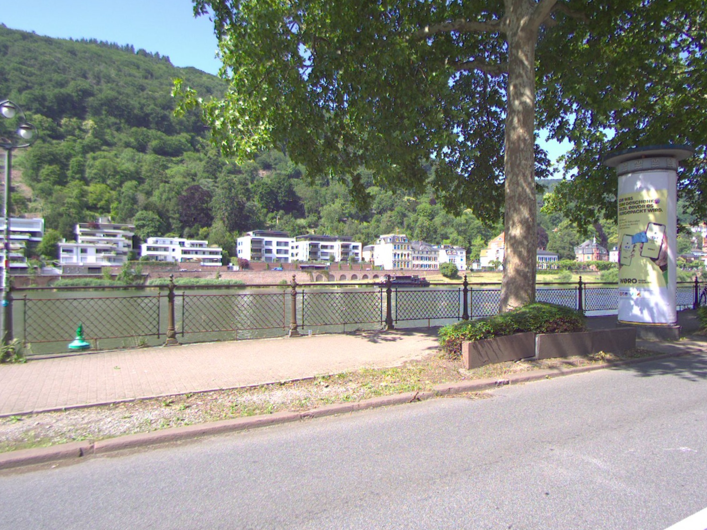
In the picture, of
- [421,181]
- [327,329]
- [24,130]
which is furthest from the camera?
[421,181]

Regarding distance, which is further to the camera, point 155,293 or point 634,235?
point 634,235

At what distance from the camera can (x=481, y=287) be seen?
12932 millimetres

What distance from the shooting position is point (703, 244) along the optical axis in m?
18.5

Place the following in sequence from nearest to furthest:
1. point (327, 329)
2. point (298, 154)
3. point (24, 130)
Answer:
point (24, 130)
point (298, 154)
point (327, 329)

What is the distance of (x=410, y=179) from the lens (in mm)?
14891

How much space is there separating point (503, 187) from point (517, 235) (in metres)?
0.96

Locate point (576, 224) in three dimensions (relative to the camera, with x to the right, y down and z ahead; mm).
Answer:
(11124, -1936, 22963)

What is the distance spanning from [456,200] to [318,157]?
32.4 ft

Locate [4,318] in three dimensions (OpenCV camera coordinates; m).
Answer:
(-5.65, 0.83, 7.59)

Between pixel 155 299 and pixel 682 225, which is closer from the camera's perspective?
pixel 155 299

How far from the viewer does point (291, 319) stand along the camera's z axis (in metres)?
10.0

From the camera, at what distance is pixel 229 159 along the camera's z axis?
8193mm

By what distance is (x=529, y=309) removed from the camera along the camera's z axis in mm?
7949

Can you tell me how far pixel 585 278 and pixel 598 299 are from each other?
0.97 m

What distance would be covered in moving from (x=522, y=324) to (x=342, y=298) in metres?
4.18

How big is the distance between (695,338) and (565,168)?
13.8m

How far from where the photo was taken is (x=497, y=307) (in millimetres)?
8458

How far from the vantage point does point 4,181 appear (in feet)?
24.0

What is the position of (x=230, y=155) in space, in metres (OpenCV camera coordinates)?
(-2.21, -1.89, 8.32)

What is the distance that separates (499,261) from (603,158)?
16.0 ft

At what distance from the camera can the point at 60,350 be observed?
7.97 m

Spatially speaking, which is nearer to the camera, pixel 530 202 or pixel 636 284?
pixel 530 202
